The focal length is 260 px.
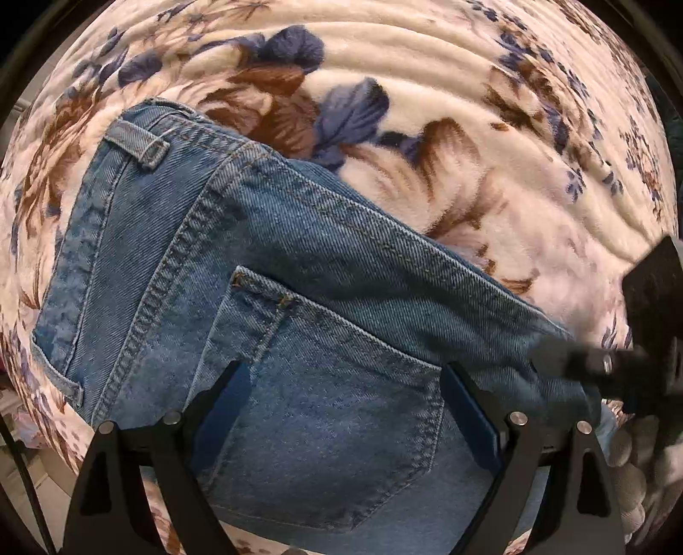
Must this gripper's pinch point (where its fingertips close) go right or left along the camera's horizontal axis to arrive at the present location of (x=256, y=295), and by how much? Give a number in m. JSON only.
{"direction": "left", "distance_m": 0.035}

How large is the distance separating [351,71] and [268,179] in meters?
0.087

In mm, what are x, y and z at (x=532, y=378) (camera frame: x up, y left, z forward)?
(-52, -109, 115)

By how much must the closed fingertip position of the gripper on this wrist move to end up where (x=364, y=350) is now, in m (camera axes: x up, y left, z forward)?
(0.008, -0.010, -0.018)

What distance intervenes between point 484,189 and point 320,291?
4.13 inches

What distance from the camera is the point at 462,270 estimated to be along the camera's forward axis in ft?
0.318

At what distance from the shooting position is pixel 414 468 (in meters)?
0.118

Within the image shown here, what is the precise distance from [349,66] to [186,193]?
10.9cm

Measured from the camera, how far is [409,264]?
9.6cm

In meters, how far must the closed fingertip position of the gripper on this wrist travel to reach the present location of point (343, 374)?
0.017

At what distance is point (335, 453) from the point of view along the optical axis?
0.113 metres

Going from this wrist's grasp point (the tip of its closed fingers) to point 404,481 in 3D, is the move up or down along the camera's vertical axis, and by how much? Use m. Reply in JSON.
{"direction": "down", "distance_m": 0.076}

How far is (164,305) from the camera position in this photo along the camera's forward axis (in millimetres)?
100

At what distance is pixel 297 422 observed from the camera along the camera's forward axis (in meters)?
0.111

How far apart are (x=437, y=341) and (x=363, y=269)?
0.048 metres

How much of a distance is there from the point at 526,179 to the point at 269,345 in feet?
0.568

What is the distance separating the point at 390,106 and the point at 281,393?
15.3cm

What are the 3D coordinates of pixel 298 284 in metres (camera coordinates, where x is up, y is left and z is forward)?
(0.002, 0.018, 0.103)

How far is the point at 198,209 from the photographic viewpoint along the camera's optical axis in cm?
9.1

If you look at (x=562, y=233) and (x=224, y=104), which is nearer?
(x=224, y=104)

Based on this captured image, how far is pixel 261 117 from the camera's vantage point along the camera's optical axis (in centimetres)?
10.8

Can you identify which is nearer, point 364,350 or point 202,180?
point 202,180

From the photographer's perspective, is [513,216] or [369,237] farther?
[513,216]

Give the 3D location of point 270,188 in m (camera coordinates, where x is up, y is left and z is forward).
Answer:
(0.037, 0.027, 0.091)

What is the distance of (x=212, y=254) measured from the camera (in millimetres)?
98
